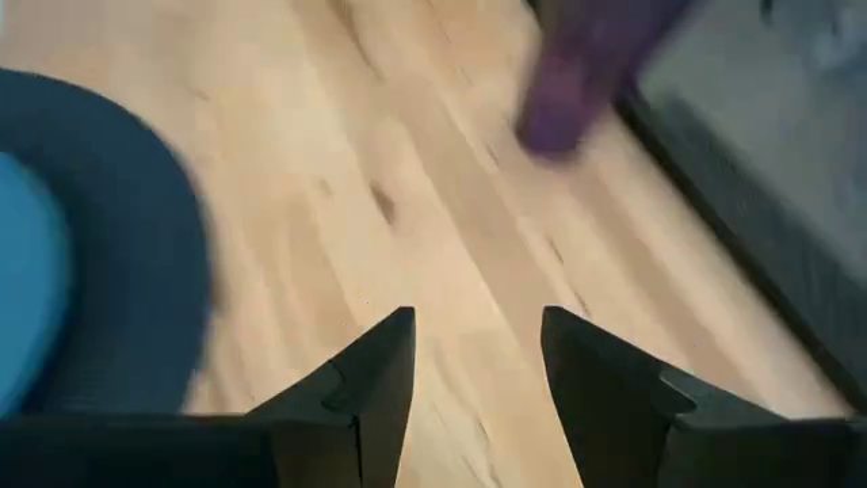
What is the distance that the fingertips are from the blue plate @ <34, 244>? Tell me briefly.
Close to 275 millimeters.
